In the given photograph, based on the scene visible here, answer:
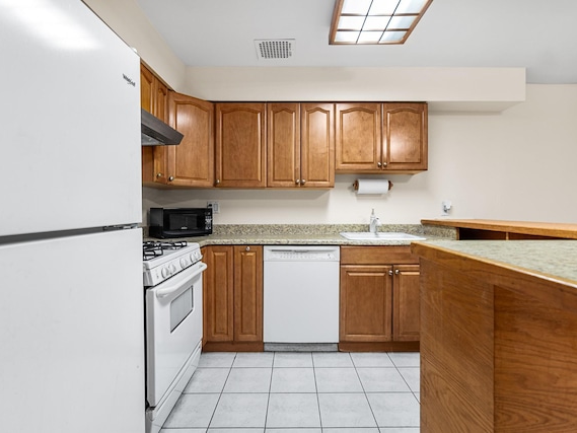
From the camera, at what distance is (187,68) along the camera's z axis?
2.58 metres

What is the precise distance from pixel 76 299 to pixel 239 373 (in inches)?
61.1

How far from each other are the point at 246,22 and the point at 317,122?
914 mm

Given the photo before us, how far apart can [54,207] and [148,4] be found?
72.4 inches

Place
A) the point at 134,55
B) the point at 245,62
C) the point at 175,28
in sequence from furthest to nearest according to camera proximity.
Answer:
the point at 245,62
the point at 175,28
the point at 134,55

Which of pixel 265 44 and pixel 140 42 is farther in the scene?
pixel 265 44

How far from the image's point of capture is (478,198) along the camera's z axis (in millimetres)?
2883

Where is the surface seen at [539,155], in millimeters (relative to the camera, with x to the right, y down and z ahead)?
(2509, -607, 2884)

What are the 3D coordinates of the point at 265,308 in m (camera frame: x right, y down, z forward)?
(-0.18, 0.72, 2.26)

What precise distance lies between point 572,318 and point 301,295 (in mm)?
1865

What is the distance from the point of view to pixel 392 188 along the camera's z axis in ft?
9.37

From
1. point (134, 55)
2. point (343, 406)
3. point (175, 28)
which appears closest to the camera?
point (134, 55)

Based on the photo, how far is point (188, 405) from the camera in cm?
163

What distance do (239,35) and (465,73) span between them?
199 cm

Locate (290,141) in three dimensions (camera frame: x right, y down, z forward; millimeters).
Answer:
(19, -652, 2508)

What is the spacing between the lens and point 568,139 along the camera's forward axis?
114 inches

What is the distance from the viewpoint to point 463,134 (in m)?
2.88

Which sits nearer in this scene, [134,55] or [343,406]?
[134,55]

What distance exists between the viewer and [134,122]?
0.96 m

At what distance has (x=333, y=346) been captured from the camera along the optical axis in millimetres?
2264

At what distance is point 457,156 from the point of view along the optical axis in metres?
2.88

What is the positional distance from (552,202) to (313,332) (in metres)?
2.71
